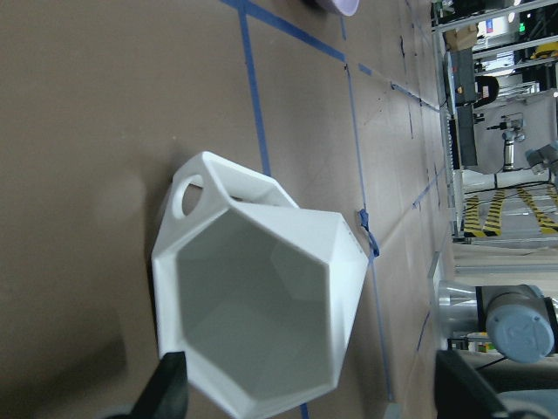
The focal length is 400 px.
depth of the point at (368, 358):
45.4 cm
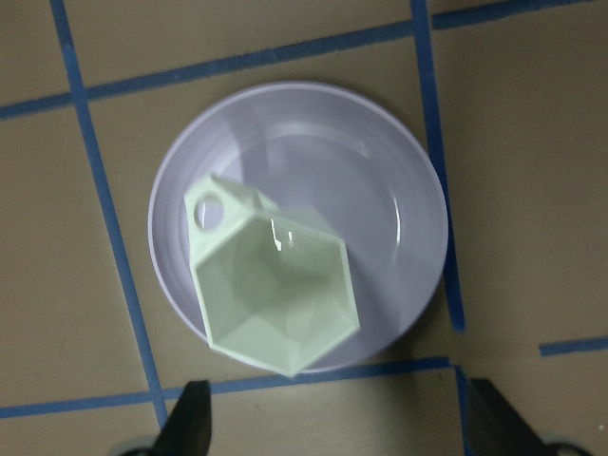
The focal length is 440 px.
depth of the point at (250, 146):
30.2 cm
